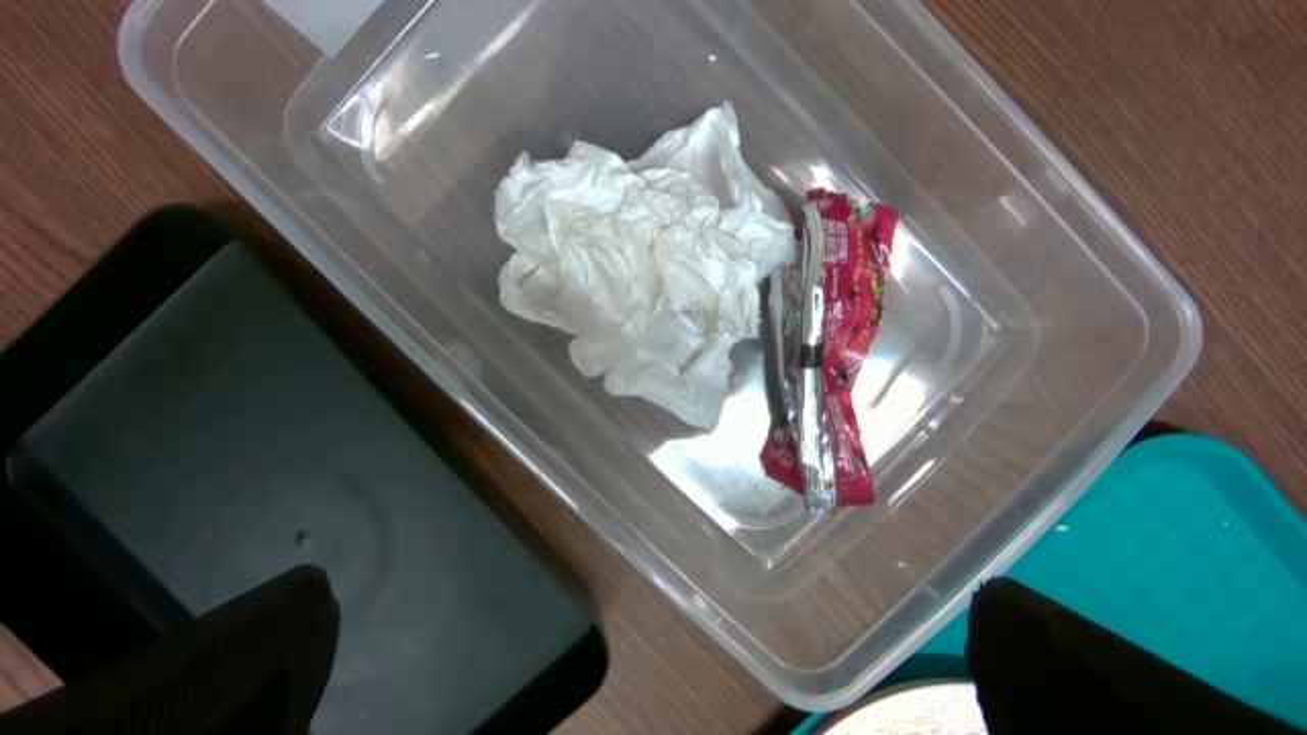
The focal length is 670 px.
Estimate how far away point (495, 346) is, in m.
0.309
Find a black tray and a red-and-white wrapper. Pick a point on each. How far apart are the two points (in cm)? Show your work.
Black tray: pixel (244, 509), depth ~ 31.4 cm
Red-and-white wrapper: pixel (830, 350), depth ~ 27.8 cm
Difference across the image ~ 28.0 cm
Depth difference = 31.4 - 27.8 = 3.6 cm
Total distance = sqrt(difference across the image**2 + depth difference**2) = sqrt(28.0**2 + 3.6**2) = 28.2 cm
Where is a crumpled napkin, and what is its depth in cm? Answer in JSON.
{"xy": [636, 266], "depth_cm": 26.4}
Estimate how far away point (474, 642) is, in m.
0.322
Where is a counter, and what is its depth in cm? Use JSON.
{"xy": [84, 141], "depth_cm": 30.1}
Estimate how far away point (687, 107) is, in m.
0.301
